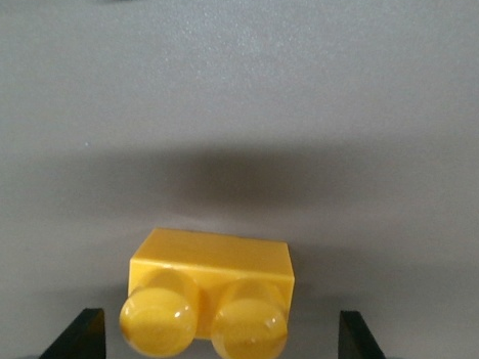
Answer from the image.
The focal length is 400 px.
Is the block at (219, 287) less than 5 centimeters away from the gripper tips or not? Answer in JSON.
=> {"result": true}
